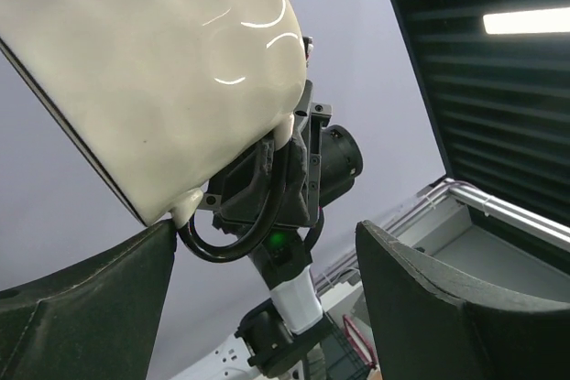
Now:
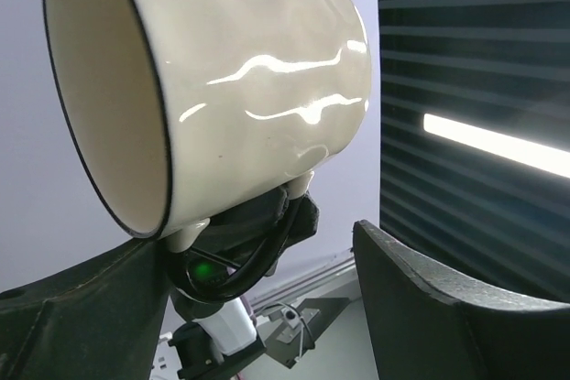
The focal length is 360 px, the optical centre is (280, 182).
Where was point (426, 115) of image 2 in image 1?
[487, 17]
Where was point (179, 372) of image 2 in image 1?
[249, 360]
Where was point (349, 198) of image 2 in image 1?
[398, 143]
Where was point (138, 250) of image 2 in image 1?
on the gripper
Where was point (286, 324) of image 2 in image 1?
hidden
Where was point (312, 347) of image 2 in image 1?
hidden
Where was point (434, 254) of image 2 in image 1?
[537, 167]
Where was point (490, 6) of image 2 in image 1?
out of view
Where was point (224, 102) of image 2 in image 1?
moved
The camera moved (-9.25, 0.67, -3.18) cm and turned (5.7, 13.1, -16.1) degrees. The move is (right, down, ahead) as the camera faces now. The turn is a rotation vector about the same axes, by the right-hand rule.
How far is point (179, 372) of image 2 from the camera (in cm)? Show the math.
In image 1: (249, 360)
Lens distortion: small
With the camera's turn undone = (249, 360) rotated by (-5.7, -13.1, 16.1) degrees = (98, 390)
Disparity in x = 98 − 179 = -81 px
Pixels from centre = 98 − 280 = -182 px
Depth = (focal length × move right − pixels from centre × move ahead) / disparity = (360 × (-9.25) − (-182) × (-3.18)) / (-81) = (-3330 − 578.76) / (-81) = -3908.76 / (-81) = 48.3 cm
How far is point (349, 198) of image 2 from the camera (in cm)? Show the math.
In image 1: (398, 143)
Lens distortion: small
With the camera's turn undone = (398, 143) rotated by (-5.7, -13.1, 16.1) degrees = (314, 201)
Disparity in x = 314 − 349 = -35 px
Pixels from centre = 314 − 280 = 34 px
Depth = (focal length × move right − pixels from centre × move ahead) / disparity = (360 × (-9.25) − 34 × (-3.18)) / (-35) = (-3330 − (-108.12)) / (-35) = -3221.88 / (-35) = 92.1 cm
